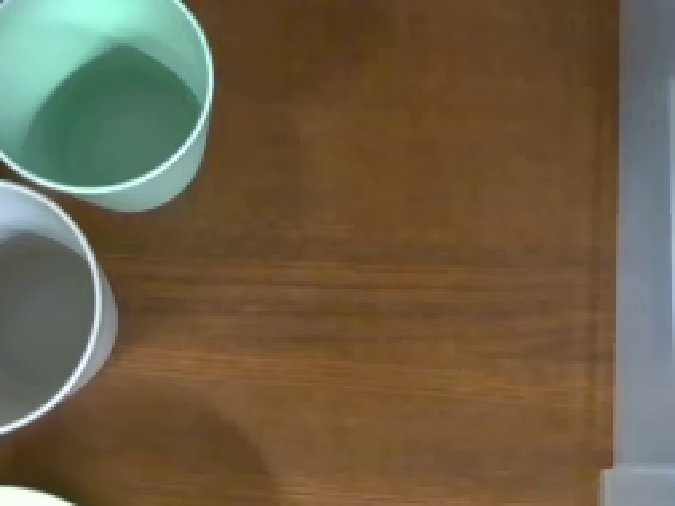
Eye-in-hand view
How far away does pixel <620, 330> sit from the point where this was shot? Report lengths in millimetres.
357
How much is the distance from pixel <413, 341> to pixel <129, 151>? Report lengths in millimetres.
138
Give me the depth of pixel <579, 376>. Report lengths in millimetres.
352
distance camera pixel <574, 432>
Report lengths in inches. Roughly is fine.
14
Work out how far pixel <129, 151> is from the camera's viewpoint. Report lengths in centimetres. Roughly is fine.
36
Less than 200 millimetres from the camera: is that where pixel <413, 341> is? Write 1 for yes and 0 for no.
0
